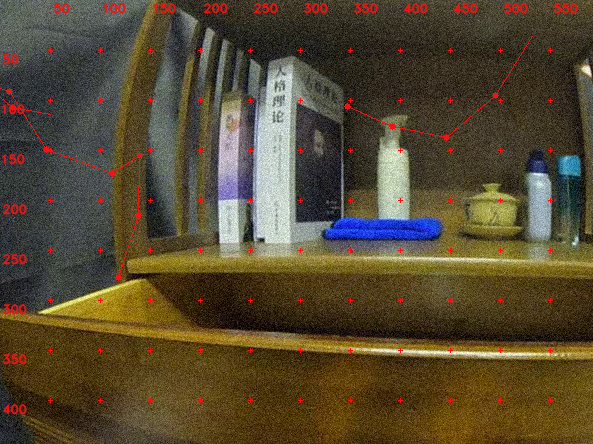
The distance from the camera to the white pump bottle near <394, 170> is fifty-two centimetres.
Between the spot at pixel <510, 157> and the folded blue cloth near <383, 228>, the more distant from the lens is the spot at pixel <510, 157>.
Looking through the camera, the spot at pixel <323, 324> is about forty-four centimetres away.
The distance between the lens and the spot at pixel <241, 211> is fifty-two centimetres.
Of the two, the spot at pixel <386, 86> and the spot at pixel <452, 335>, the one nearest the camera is the spot at pixel <452, 335>.
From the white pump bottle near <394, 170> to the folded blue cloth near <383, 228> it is ten centimetres.
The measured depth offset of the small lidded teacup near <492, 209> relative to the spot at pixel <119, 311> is fifteen centimetres.
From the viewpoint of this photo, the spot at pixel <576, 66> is forty-nine centimetres away.
